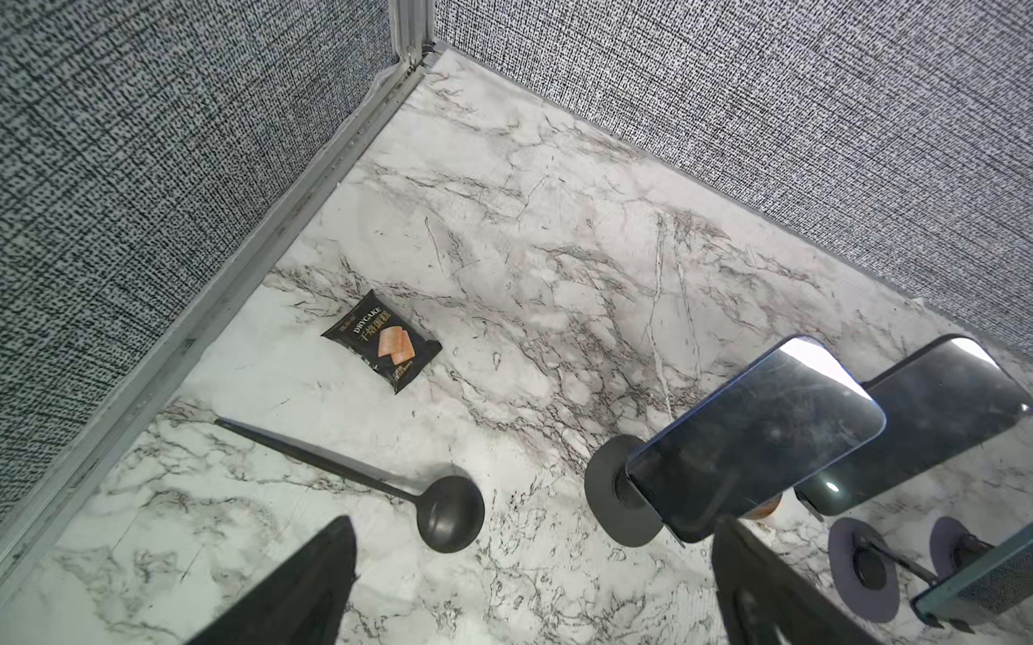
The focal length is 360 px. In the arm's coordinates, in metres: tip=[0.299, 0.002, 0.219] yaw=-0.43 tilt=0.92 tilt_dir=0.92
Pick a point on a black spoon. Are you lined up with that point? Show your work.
Black spoon: pixel (450, 504)
Going straight down, the gripper lands at: (456, 512)
Gap right in the picture ≈ -0.005 m
Gap up in the picture ≈ 0.004 m
Picture right, in the arm's axes = (cos(yaw), sin(yaw)) = (cos(-0.43), sin(-0.43)) = (0.909, -0.417)
Picture up, in the arm's axes = (-sin(yaw), cos(yaw)) = (0.417, 0.909)
Move = gap right · picture right + gap up · picture up = -0.005 · (0.909, -0.417) + 0.004 · (0.417, 0.909) = (-0.003, 0.006) m
New position = tip + move = (0.299, 0.002) + (-0.003, 0.006) = (0.296, 0.008) m
Length of the move = √((-0.003)² + 0.006²) = 0.007 m
Lined up (within 0.02 m)? 0.007 < 0.02, so yes
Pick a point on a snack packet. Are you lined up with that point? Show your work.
Snack packet: pixel (371, 330)
Going straight down, the gripper lands at: (456, 512)
Gap right in the picture ≈ -0.076 m
Gap up in the picture ≈ 0.123 m
Picture right, in the arm's axes = (cos(yaw), sin(yaw)) = (cos(-0.43), sin(-0.43)) = (0.909, -0.417)
Picture up, in the arm's axes = (-sin(yaw), cos(yaw)) = (0.417, 0.909)
Move = gap right · picture right + gap up · picture up = -0.076 · (0.909, -0.417) + 0.123 · (0.417, 0.909) = (-0.018, 0.143) m
New position = tip + move = (0.299, 0.002) + (-0.018, 0.143) = (0.281, 0.145) m
Length of the move = √((-0.018)² + 0.143²) = 0.144 m
Lined up (within 0.02 m)? 0.144 ≥ 0.02, so no
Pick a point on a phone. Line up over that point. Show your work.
Phone: pixel (791, 415)
Going straight down, the gripper lands at: (456, 512)
Gap right in the picture ≈ 0.183 m
Gap up in the picture ≈ 0.050 m
Picture right, in the arm's axes = (cos(yaw), sin(yaw)) = (cos(-0.43), sin(-0.43)) = (0.909, -0.417)
Picture up, in the arm's axes = (-sin(yaw), cos(yaw)) = (0.417, 0.909)
Move = gap right · picture right + gap up · picture up = 0.183 · (0.909, -0.417) + 0.050 · (0.417, 0.909) = (0.187, -0.031) m
New position = tip + move = (0.299, 0.002) + (0.187, -0.031) = (0.486, -0.029) m
Length of the move = √(0.187² + (-0.031)²) = 0.190 m
Lined up to begin with (within 0.02 m)? 0.190 ≥ 0.02, so no
